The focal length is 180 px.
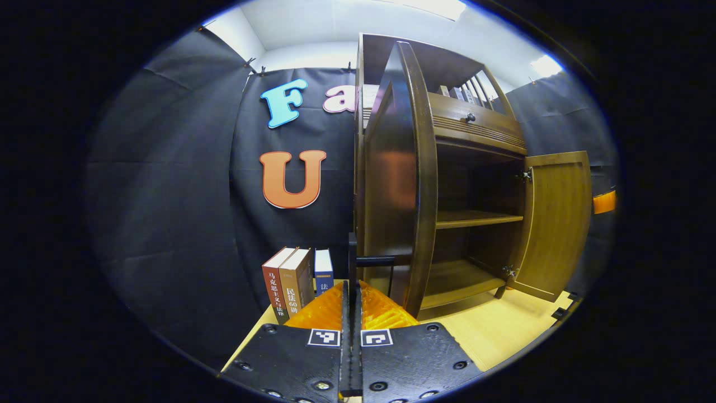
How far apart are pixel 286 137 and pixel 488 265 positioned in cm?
111.5

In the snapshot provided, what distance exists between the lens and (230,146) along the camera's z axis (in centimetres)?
65.0

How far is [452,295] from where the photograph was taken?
450 mm

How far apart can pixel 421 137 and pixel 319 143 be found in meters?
0.71

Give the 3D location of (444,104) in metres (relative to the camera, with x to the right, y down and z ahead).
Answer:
(0.226, -0.286, 0.345)

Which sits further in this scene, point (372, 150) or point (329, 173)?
point (329, 173)

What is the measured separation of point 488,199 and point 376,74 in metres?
0.82

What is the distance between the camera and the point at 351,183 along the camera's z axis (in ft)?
2.62

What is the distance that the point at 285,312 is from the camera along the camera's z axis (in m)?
0.34

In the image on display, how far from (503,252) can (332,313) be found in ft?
2.26

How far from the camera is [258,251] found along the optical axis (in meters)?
0.75

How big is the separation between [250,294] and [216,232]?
399 millimetres

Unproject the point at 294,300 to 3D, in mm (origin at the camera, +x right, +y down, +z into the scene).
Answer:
(-140, 249, 340)

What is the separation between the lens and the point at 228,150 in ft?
2.11

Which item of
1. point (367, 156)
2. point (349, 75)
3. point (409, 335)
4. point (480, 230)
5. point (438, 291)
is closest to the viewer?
point (409, 335)

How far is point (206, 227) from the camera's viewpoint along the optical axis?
0.53 meters

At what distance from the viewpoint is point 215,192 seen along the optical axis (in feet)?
1.93

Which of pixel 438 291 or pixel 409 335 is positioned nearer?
pixel 409 335

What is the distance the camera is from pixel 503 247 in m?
0.48

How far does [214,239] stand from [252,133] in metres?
0.59

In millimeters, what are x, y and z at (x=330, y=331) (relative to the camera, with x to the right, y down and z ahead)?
(-13, 74, 69)

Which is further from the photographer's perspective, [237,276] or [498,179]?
[237,276]

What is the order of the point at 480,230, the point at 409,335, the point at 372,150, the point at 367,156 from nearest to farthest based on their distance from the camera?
the point at 409,335 → the point at 372,150 → the point at 367,156 → the point at 480,230
